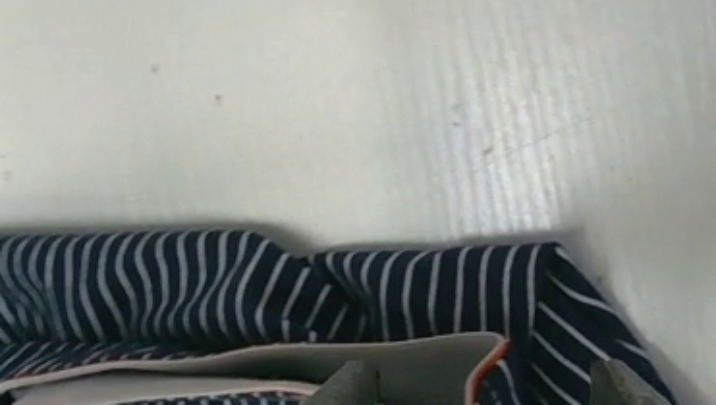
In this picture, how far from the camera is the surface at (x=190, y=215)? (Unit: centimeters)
24.0 centimeters
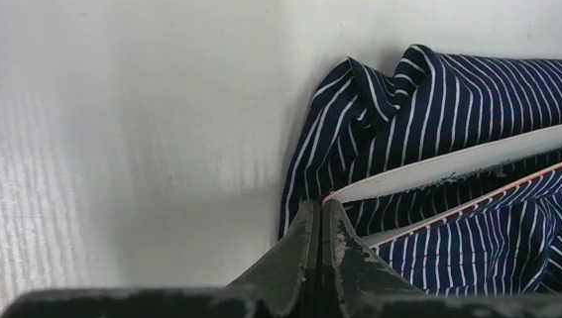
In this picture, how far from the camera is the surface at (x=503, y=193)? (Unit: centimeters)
19.4 centimeters
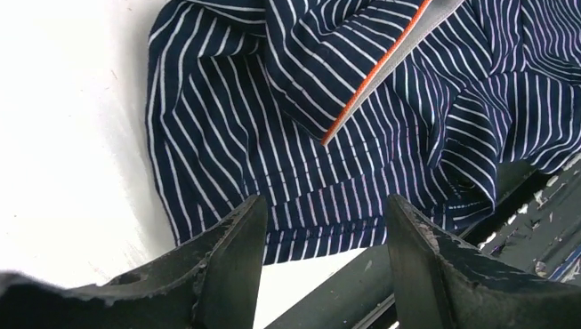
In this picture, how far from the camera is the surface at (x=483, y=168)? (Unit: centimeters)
18.9 centimeters
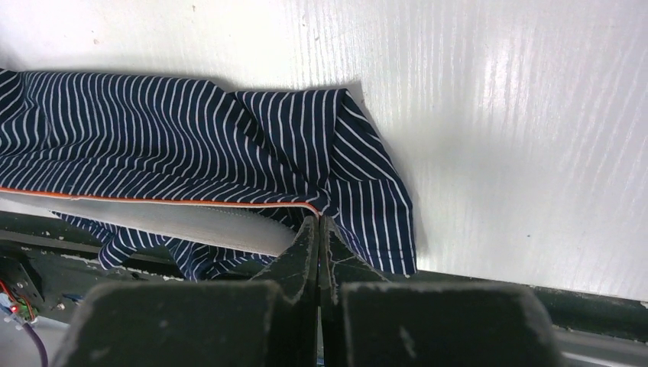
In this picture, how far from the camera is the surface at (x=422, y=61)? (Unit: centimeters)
15.5 centimeters
